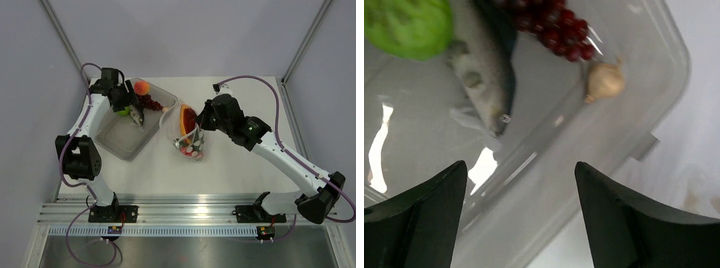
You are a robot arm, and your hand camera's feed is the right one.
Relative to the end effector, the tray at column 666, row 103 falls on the right.
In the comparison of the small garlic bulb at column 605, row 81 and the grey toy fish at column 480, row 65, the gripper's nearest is the grey toy fish.
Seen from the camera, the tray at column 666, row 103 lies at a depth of 277mm.
